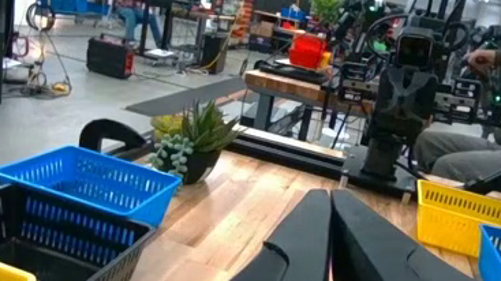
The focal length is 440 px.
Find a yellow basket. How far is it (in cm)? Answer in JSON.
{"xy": [457, 235], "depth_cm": 59.5}
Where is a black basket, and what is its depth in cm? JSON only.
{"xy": [29, 228], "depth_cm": 43.1}
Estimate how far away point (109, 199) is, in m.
0.521
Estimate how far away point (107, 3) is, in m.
4.665
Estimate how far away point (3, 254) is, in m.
0.407
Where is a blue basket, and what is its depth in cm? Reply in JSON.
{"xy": [78, 173], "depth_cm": 53.1}
